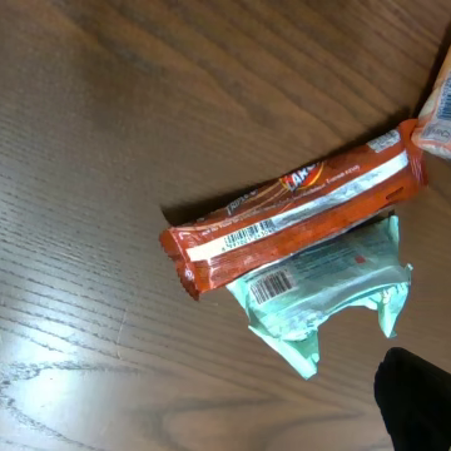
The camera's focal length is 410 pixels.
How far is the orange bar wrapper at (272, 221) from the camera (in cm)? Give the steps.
True span ≈ 16.9 cm
Opposite edges: (175, 266), (421, 155)
Span in pixels = sqrt((421 - 175)^2 + (266 - 155)^2) = 270 px
Distance from the camera = focal length * true span / span in pixels = 410 * 16.9 / 270 = 25.7 cm
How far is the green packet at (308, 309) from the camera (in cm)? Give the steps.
True span ≈ 9.8 cm
Opposite edges: (258, 335), (400, 265)
Span in pixels = sqrt((400 - 258)^2 + (335 - 265)^2) = 158 px
Distance from the camera = focal length * true span / span in pixels = 410 * 9.8 / 158 = 25.4 cm
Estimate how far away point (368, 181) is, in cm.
24.4
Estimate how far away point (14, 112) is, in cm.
21.2
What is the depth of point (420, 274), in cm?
30.8
